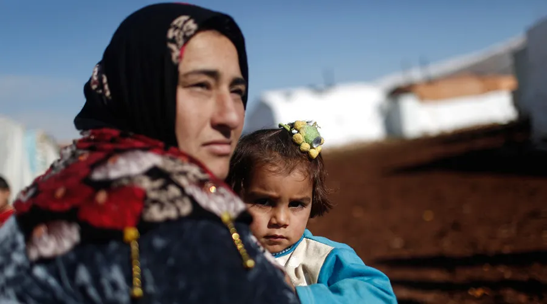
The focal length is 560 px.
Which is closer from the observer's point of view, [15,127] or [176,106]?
[176,106]

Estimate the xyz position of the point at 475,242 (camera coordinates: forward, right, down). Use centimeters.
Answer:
(847, 308, 138)

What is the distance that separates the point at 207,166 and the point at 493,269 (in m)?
6.11

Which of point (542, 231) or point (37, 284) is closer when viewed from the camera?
point (37, 284)

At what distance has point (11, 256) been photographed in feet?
5.02

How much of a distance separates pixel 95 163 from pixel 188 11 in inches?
24.9

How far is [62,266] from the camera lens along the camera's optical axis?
143 cm

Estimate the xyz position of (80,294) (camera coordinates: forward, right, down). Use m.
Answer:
(1.42, -0.49, 0.37)

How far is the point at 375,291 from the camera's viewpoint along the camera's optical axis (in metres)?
2.01

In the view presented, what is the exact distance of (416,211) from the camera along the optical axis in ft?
38.2

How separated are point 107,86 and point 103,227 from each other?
0.65 meters

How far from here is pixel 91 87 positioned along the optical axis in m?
1.98

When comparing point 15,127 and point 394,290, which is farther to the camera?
point 15,127

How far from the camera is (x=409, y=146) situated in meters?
24.6

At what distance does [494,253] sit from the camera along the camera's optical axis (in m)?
7.70

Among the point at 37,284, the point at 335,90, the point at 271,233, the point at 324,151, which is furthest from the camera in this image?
the point at 335,90

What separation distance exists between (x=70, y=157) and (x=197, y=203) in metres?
0.48

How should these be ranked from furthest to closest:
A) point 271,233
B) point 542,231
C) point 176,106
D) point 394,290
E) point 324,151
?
point 324,151 → point 542,231 → point 394,290 → point 271,233 → point 176,106

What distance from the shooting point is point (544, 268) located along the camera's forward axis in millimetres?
6734

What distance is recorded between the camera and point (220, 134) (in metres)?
1.88

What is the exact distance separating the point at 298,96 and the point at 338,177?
70.4 feet

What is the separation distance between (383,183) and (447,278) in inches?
358

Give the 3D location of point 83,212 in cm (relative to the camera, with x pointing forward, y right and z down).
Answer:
(146, -50, 16)
